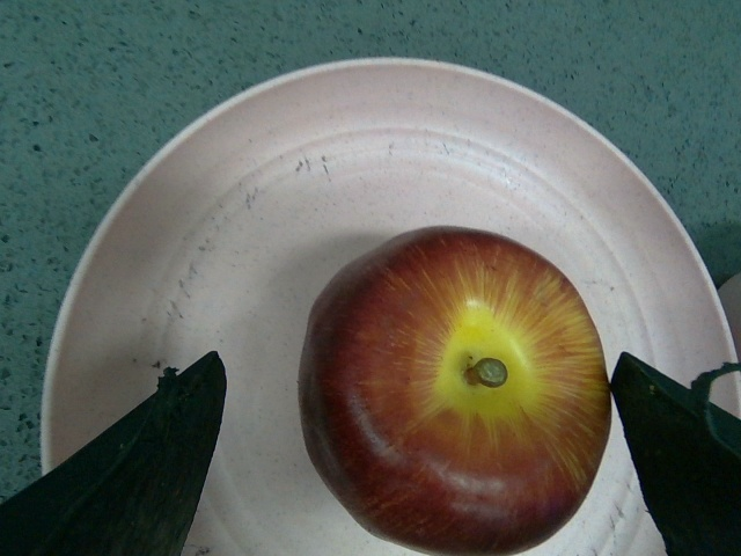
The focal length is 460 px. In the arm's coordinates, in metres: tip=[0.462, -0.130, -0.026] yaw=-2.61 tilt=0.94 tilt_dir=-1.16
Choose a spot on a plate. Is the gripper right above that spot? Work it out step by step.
Plate: pixel (291, 221)
Where the gripper would land: (416, 368)
Error right in the image ~ -0.030 m
Error up in the image ~ 0.063 m
Image right, in the arm's axes = (cos(yaw), sin(yaw)) = (cos(-2.61), sin(-2.61)) = (-0.862, -0.507)
Image up, in the arm's axes = (-sin(yaw), cos(yaw)) = (0.507, -0.862)
Move = error right * image right + error up * image up = -0.030 * (-0.862, -0.507) + 0.063 * (0.507, -0.862) = (0.058, -0.039) m
Target = tip + move = (0.462, -0.130) + (0.058, -0.039) = (0.520, -0.169) m
Distance to move = sqrt(0.058**2 + (-0.039)**2) = 0.070 m
Lined up (within 0.02 m)? 0.070 >= 0.02, so no
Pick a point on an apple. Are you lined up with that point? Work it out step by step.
Apple: pixel (454, 388)
Where the gripper would land: (416, 368)
Error right in the image ~ 0.006 m
Error up in the image ~ -0.005 m
Image right, in the arm's axes = (cos(yaw), sin(yaw)) = (cos(-2.61), sin(-2.61)) = (-0.862, -0.507)
Image up, in the arm's axes = (-sin(yaw), cos(yaw)) = (0.507, -0.862)
Move = error right * image right + error up * image up = 0.006 * (-0.862, -0.507) + (-0.005) * (0.507, -0.862) = (-0.008, 0.001) m
Target = tip + move = (0.462, -0.130) + (-0.008, 0.001) = (0.454, -0.129) m
Distance to move = sqrt((-0.008)**2 + 0.001**2) = 0.008 m
Lined up (within 0.02 m)? 0.008 < 0.02, so yes
